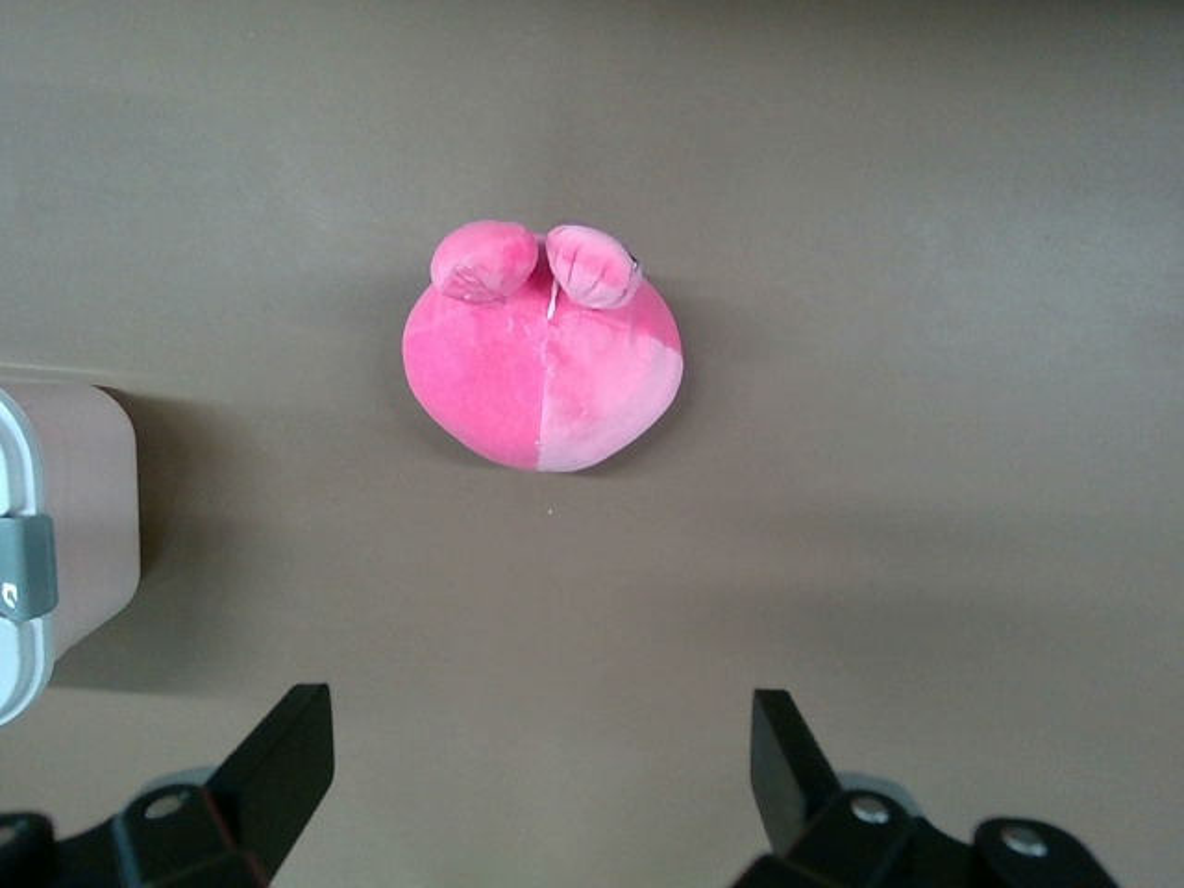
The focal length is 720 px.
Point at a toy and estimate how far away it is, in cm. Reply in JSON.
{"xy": [548, 370], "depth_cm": 41.7}
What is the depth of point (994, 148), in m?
0.526
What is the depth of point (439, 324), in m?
0.442
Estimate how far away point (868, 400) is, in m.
0.558
